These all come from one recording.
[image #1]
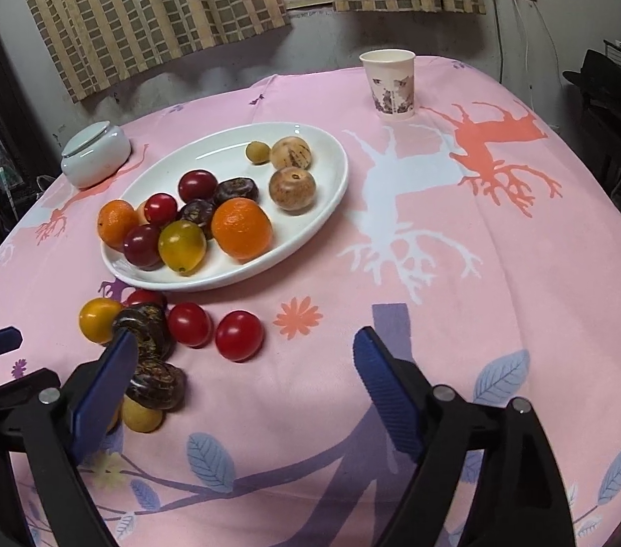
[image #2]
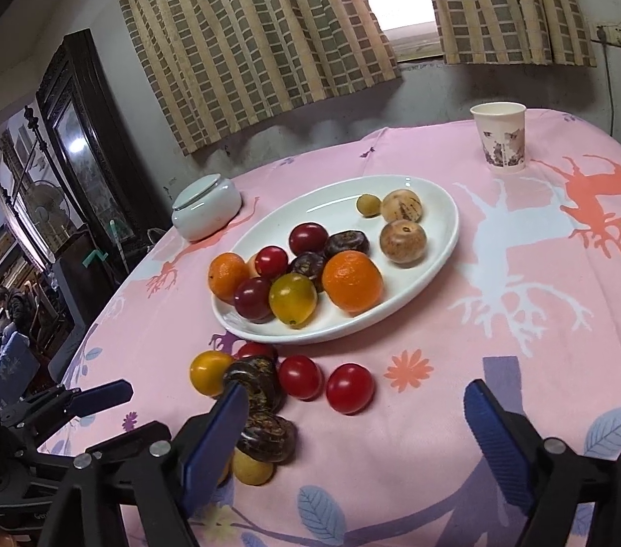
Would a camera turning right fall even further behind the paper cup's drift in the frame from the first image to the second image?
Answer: no
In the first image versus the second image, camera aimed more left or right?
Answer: right
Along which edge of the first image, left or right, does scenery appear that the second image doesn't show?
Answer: right
